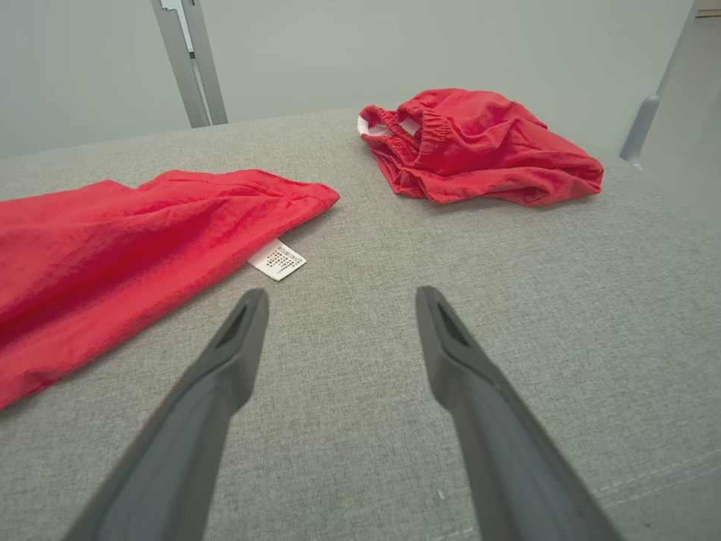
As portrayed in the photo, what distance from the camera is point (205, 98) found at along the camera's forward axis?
0.705m

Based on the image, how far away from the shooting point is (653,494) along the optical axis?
170 mm

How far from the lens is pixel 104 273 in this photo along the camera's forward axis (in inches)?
8.34

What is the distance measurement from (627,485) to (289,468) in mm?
152

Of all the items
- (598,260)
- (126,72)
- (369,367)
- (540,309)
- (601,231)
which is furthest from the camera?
(126,72)

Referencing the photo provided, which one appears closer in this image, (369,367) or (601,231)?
(369,367)

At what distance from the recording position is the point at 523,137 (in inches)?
11.70

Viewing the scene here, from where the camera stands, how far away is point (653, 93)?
35.61 inches

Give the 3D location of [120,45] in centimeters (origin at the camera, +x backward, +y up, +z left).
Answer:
(-60.3, 39.8, 42.2)

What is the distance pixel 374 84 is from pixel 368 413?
2.443 ft

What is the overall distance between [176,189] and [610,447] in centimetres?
30.0

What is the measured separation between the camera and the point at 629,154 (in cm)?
100.5

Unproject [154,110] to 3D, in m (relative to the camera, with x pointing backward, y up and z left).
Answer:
(-0.682, 0.314, 0.402)

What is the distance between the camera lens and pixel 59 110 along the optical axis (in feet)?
2.081

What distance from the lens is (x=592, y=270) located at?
0.250 meters

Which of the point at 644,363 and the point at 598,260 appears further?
the point at 598,260

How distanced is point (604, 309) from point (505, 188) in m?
0.106

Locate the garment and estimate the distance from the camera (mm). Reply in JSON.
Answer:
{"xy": [111, 240], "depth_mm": 207}
